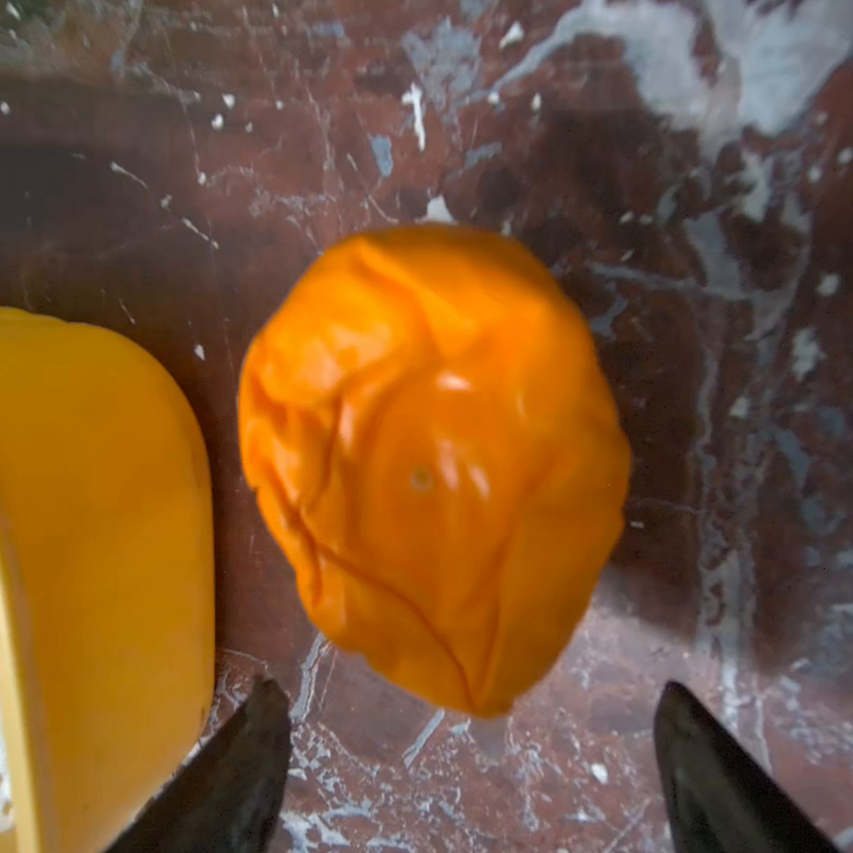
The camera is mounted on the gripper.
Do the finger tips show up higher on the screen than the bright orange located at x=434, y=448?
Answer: no
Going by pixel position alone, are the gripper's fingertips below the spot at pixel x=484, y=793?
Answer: no
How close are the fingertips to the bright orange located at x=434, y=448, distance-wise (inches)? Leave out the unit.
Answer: 2.0
